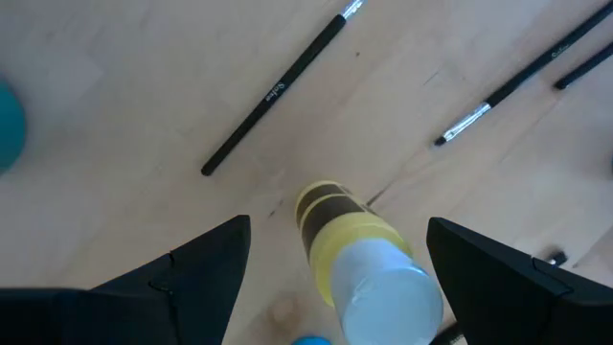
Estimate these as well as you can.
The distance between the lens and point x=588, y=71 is 7.1 inches.
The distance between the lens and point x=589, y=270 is 8.2 inches.
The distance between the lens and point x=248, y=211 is 6.6 inches.
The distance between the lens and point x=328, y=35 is 6.1 inches.
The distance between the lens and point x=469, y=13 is 6.5 inches.
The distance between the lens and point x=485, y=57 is 6.7 inches.
